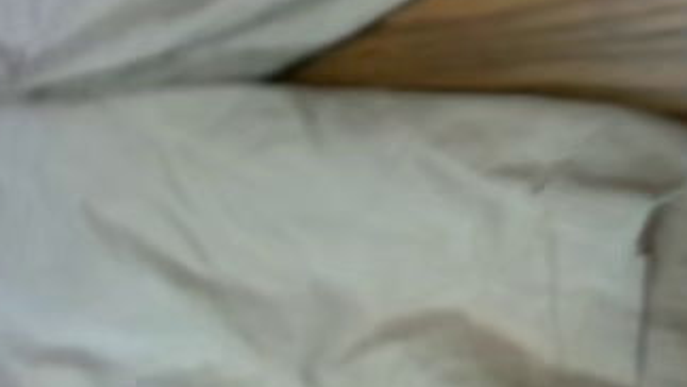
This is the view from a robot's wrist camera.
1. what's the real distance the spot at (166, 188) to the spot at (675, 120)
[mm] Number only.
202
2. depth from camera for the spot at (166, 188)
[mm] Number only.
300
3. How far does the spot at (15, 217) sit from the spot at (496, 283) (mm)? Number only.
268
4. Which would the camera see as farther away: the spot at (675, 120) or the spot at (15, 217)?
spot at (15, 217)
